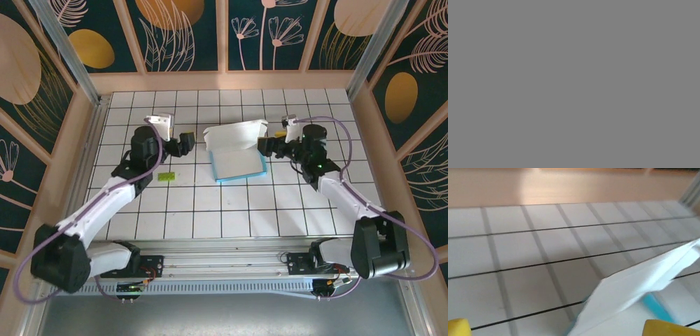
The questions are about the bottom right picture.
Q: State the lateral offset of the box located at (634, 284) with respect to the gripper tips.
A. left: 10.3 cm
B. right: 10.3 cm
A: B
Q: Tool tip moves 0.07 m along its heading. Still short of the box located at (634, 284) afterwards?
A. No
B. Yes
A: B
